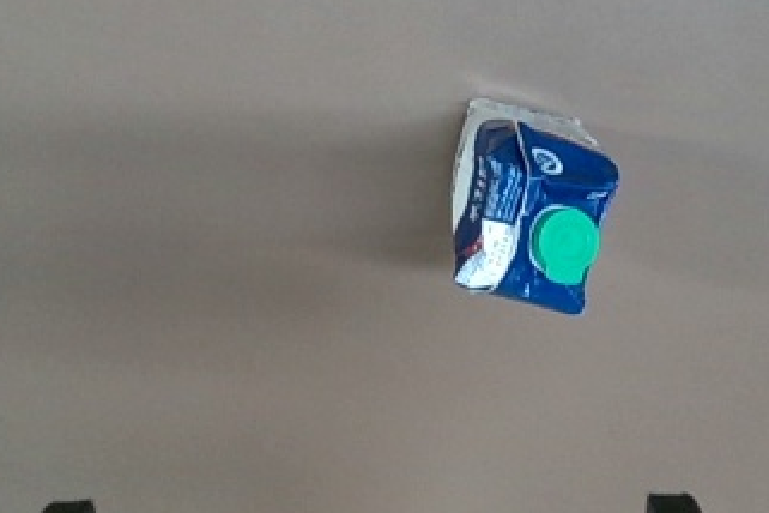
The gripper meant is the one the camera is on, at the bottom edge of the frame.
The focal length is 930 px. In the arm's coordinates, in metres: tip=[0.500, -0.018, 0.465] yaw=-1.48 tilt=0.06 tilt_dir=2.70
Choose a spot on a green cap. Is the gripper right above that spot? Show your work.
Green cap: at (564, 240)
Going straight down, the gripper lands at: (433, 145)
Gap right in the image ≈ 0.065 m
Gap up in the image ≈ -0.018 m
Image right, in the arm's axes = (cos(yaw), sin(yaw)) = (cos(-1.48), sin(-1.48)) = (0.091, -0.996)
Image up, in the arm's axes = (-sin(yaw), cos(yaw)) = (0.996, 0.091)
Move = gap right · image right + gap up · image up = 0.065 · (0.091, -0.996) + (-0.018) · (0.996, 0.091) = (-0.012, -0.066) m
Target = tip + move = (0.500, -0.018) + (-0.012, -0.066) = (0.488, -0.084) m
Length of the move = √((-0.012)² + (-0.066)²) = 0.067 m
Lined up (within 0.02 m)? 0.067 ≥ 0.02, so no
